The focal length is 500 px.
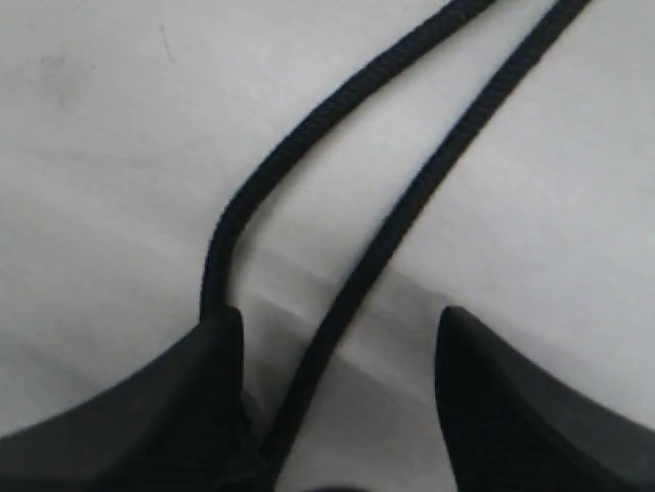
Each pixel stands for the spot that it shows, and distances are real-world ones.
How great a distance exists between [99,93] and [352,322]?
0.104 meters

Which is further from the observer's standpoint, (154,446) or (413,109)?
(413,109)

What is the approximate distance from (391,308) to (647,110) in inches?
3.40

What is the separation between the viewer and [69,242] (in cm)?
15.9

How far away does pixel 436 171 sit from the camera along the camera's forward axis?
139 millimetres

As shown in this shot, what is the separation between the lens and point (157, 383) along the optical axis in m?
0.080

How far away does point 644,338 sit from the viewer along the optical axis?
0.448ft

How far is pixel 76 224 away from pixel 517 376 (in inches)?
5.29

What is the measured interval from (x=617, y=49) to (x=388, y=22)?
0.062 meters

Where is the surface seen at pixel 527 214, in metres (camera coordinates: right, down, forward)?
(0.056, -0.003, 0.140)

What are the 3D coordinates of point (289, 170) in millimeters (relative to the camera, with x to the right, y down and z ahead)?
(-11, -16, 144)

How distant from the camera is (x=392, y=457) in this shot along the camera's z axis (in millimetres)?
147

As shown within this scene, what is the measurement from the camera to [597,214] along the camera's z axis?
13.7cm

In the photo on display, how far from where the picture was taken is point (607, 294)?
13.7 centimetres

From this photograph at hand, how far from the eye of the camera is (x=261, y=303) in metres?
0.151

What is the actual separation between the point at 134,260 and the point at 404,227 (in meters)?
0.083

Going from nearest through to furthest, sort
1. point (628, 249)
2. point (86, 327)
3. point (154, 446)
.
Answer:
point (154, 446), point (628, 249), point (86, 327)

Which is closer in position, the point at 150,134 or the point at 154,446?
the point at 154,446

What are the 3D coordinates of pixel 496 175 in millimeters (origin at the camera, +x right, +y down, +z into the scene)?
(48, -14, 141)

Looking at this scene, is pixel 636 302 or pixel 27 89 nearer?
pixel 636 302

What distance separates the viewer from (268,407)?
0.496 feet

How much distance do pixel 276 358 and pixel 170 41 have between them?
10.0cm

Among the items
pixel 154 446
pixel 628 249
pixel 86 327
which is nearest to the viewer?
pixel 154 446
